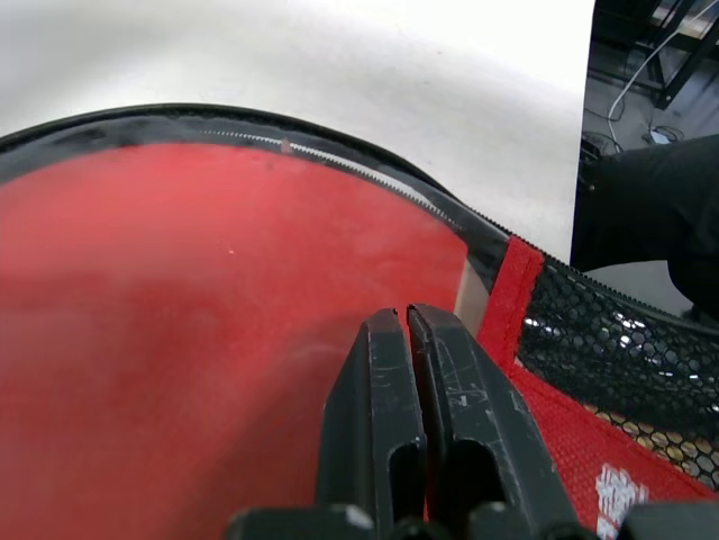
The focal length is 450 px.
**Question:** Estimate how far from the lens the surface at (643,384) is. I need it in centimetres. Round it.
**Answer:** 12

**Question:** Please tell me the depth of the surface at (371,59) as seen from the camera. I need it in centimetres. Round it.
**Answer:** 24

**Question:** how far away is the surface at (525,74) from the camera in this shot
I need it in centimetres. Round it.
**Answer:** 26

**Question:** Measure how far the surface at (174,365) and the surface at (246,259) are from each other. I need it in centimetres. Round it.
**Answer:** 3

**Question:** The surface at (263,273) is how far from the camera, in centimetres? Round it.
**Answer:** 12

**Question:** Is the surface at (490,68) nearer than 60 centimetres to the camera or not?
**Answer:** yes

